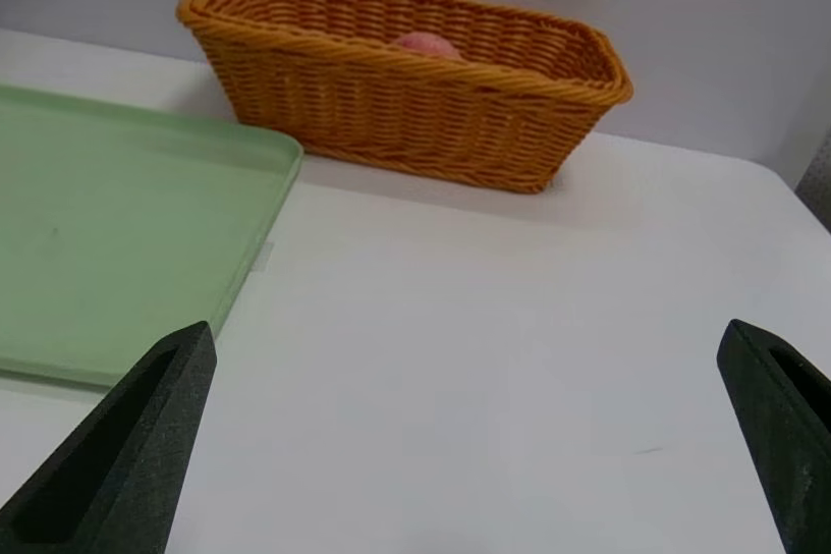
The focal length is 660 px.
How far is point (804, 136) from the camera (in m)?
0.59
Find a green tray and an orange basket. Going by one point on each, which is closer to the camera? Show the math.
Green tray: pixel (1, 227), depth ≈ 34.2 cm
Orange basket: pixel (477, 120), depth ≈ 42.7 cm
Comparison: 34.2 < 42.7
Closer: green tray
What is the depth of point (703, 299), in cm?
39.7
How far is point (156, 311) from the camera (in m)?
0.31
